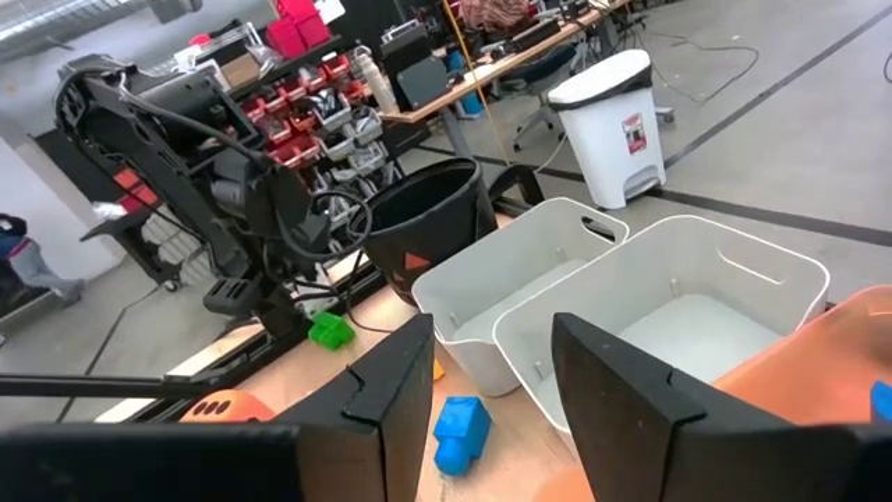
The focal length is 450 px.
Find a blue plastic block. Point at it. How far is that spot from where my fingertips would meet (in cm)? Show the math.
Where the fingertips would meet: at (491, 330), depth ≈ 10.9 cm
Blue plastic block: at (463, 423), depth ≈ 36.1 cm
Forward = object depth - fingertip depth = 36.1 - 10.9 = 25.2 cm
Right of the fingertips ≈ 0.2 cm
Down from the fingertips ≈ 11.7 cm
Straight-line distance = √(forward² + right² + down²) = √(25.2² + 0.2² + 11.7²) = 27.8 cm
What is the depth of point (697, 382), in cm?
6.8
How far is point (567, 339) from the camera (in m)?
0.092
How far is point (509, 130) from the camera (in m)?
3.760
